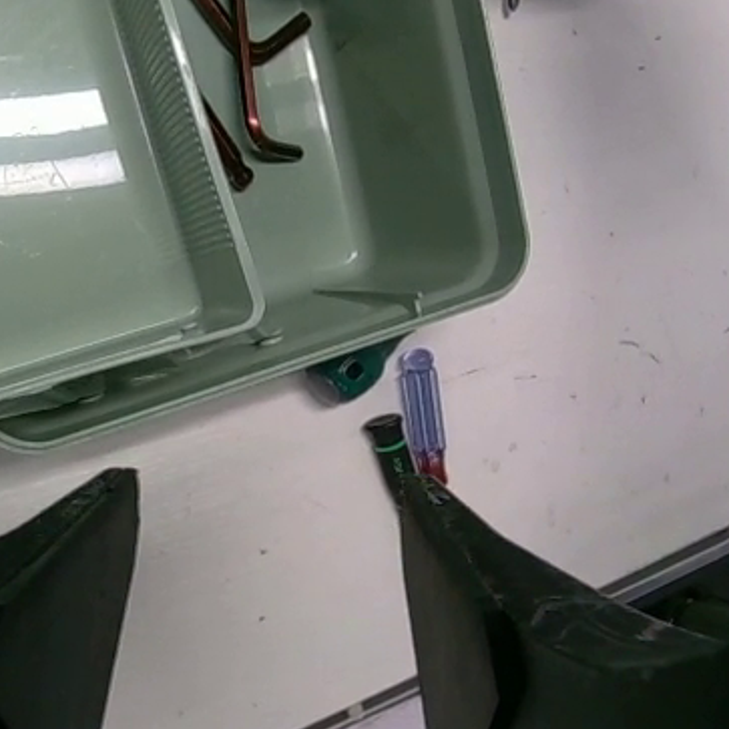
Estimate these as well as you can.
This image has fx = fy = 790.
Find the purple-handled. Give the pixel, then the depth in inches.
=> 414,400, 16.2 in
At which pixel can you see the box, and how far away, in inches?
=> 394,213, 14.6 in
